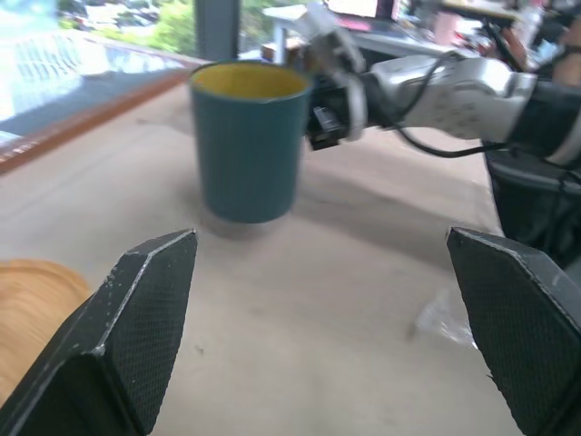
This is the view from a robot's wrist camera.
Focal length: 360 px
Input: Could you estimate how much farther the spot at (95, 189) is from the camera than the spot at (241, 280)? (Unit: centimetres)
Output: 6.9 cm
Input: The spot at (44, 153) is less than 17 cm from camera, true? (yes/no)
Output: no
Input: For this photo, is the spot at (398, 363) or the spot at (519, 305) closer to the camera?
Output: the spot at (519, 305)
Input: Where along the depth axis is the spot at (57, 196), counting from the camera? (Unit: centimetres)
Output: 30.6 cm
